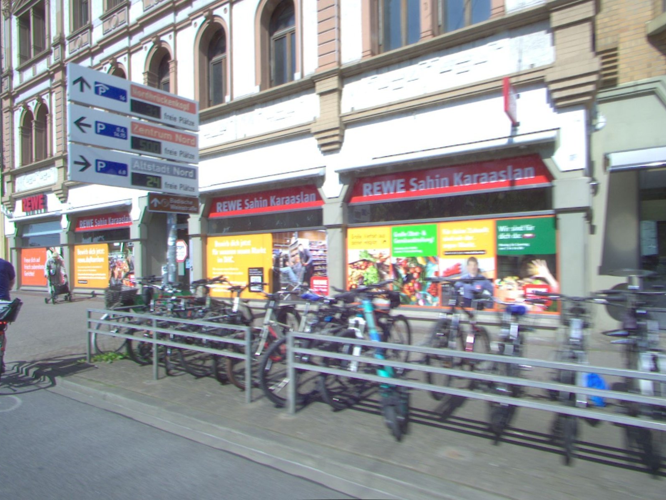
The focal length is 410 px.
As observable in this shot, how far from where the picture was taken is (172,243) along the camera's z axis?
13.8 m

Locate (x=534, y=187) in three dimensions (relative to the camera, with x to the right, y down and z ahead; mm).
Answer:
(3459, -1034, 6907)

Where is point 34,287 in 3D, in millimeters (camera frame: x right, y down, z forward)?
(-12646, 1523, 17821)

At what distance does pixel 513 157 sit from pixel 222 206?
7.60 meters

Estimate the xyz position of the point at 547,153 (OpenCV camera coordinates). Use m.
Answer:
(3.54, -1.53, 6.65)

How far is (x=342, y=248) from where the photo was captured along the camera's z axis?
8944 mm

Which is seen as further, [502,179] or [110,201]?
[110,201]

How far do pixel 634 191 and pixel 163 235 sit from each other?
1296 centimetres

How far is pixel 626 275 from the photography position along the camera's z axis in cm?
729

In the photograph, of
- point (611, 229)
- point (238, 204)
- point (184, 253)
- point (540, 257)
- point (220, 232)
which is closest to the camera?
point (540, 257)

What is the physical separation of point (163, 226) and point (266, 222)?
3533 mm

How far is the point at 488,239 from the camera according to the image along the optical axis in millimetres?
7398

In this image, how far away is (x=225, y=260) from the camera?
11307 millimetres

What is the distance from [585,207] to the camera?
6.30 m

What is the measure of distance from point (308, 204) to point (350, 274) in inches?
76.9

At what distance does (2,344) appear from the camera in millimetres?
5118

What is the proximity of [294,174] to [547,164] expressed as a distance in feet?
16.9

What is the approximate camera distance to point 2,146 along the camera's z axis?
19.9 metres

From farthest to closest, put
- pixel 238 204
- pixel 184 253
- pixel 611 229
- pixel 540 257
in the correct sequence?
pixel 184 253 > pixel 238 204 > pixel 611 229 > pixel 540 257

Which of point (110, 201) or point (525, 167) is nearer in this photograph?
point (525, 167)

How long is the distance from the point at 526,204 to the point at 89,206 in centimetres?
1437

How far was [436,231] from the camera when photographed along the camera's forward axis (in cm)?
793

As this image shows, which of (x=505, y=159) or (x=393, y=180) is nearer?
(x=505, y=159)
